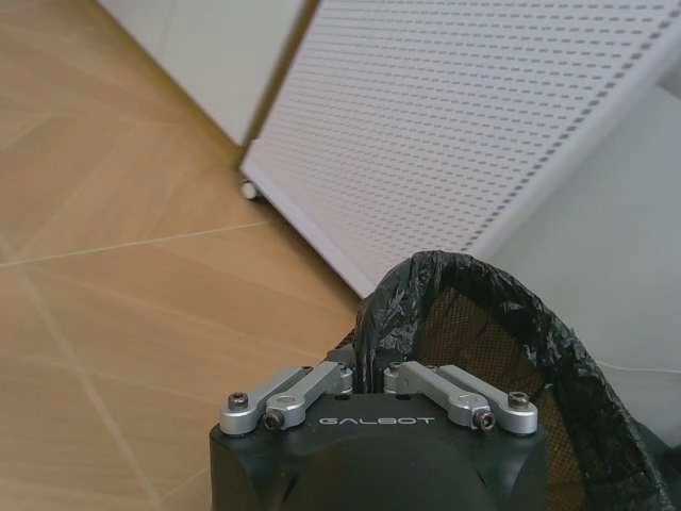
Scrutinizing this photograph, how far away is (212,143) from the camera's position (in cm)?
113.1

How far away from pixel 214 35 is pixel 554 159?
32.78 inches

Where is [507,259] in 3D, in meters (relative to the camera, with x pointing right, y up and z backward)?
(0.471, 0.007, -1.201)

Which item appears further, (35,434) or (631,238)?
(631,238)

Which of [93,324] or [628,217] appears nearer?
[93,324]

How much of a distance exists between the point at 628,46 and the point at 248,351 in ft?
2.305

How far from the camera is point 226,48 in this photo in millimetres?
992

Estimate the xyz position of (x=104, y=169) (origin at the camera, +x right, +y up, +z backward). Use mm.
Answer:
(-483, 186, -844)

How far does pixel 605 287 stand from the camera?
42.17 inches

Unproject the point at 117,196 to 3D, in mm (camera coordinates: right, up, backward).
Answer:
(-436, 126, -807)

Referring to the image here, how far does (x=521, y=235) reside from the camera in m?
1.137

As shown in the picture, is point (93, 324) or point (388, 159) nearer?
point (93, 324)

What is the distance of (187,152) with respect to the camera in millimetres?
1043

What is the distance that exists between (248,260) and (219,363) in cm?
26.9

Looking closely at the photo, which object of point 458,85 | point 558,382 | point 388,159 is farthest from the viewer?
point 388,159

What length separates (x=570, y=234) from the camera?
1094 millimetres

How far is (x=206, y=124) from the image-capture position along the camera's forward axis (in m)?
1.152

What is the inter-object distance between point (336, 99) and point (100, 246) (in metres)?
0.503

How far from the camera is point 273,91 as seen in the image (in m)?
0.956

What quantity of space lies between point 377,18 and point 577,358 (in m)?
0.679

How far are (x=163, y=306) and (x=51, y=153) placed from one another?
1.342 ft

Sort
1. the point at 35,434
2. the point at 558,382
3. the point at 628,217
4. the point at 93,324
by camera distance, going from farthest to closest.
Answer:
the point at 628,217
the point at 93,324
the point at 35,434
the point at 558,382

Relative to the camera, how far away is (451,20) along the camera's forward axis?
663mm
